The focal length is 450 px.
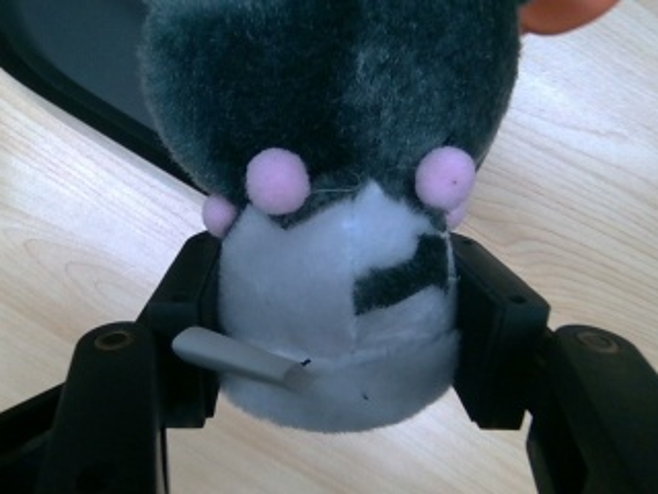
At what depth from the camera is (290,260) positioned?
0.07 metres

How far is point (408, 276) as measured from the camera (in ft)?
0.21

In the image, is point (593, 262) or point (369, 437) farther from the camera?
point (369, 437)

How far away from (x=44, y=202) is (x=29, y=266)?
0.04 metres

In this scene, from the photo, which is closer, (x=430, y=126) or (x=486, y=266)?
(x=430, y=126)

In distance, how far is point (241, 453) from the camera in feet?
0.95

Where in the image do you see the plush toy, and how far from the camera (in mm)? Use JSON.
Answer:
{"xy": [340, 309], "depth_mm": 64}

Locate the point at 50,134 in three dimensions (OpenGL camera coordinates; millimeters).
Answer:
(-164, 66, -249)

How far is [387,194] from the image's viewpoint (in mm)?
63

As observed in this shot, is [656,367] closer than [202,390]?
No

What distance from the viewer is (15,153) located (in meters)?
0.25

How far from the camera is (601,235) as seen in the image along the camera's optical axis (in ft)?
0.85

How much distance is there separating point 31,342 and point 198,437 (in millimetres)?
125

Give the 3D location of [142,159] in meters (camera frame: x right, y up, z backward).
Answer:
(-0.108, 0.051, -0.251)

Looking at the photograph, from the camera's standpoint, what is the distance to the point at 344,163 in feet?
0.20

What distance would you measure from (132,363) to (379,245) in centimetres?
3.9

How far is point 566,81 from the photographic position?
0.799ft

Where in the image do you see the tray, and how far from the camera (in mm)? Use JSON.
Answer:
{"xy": [83, 93], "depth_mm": 241}
